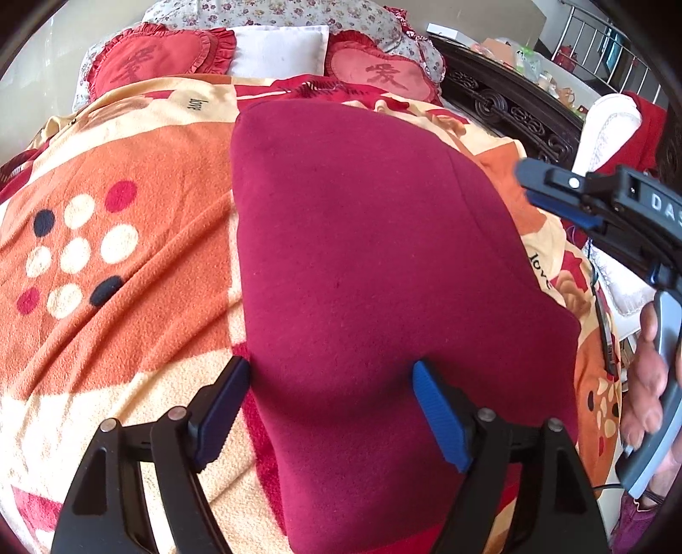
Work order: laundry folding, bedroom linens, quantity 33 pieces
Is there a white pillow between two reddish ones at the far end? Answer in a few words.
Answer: Yes, there is
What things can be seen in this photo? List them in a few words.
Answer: Maroon cloth, patterned blanket, pillows, grippers, a hand
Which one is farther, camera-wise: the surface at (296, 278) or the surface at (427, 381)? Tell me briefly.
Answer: the surface at (296, 278)
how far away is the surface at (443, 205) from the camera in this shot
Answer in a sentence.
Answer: It's about 14.1 cm away.
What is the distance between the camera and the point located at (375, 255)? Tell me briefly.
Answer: 12.5 cm.
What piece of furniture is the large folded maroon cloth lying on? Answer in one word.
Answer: Bed
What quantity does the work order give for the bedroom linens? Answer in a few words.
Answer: 33 pieces
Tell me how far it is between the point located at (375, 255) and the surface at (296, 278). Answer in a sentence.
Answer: That's roughly 4.0 cm.
